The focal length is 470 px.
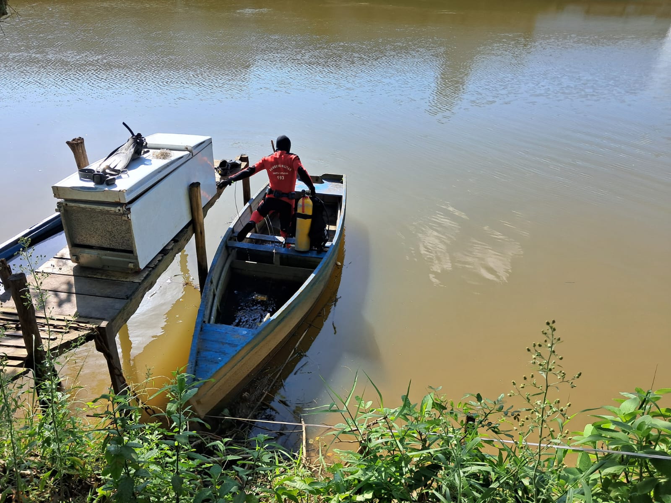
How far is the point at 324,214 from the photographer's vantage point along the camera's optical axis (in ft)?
23.0

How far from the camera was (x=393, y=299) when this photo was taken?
707 centimetres

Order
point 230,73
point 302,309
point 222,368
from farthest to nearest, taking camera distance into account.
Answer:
point 230,73 → point 302,309 → point 222,368

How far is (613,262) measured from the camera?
25.8 ft

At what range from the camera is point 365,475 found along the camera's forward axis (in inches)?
92.0

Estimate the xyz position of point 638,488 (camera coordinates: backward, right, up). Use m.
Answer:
(-1.87, 1.20, -0.94)

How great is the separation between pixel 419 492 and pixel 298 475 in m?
0.75

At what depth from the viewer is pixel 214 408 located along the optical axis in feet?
15.7

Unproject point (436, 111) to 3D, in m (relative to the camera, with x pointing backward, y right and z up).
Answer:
(-13.35, 2.84, 3.95)

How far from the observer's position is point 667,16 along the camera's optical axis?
2589cm

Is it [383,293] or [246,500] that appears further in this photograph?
[383,293]

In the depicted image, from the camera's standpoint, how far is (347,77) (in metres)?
15.6

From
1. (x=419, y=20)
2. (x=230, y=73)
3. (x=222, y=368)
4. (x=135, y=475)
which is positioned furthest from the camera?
(x=419, y=20)

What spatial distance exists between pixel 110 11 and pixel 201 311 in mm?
23563

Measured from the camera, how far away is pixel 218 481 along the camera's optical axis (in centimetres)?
242

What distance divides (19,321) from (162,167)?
196cm

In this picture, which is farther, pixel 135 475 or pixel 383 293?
pixel 383 293

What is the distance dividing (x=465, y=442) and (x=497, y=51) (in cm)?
1896

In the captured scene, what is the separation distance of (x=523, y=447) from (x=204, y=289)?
4.04 meters

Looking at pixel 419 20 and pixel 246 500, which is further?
pixel 419 20

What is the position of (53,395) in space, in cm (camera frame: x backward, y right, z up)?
(-237, -141, -72)

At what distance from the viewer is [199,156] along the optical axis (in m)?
5.91

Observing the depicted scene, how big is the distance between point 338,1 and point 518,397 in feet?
88.4
